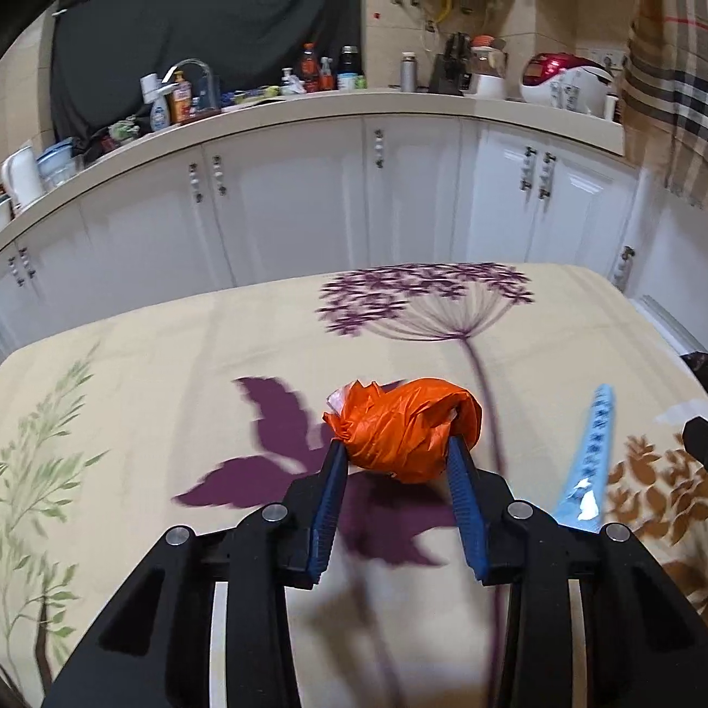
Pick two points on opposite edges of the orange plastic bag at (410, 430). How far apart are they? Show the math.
Real size ≈ 5.2 cm
Opposite edges: (335, 433), (479, 428)
Apparent size = √((479 − 335)² + (433 − 428)²) = 144 px
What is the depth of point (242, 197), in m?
0.760
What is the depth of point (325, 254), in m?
0.977
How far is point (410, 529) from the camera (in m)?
0.126
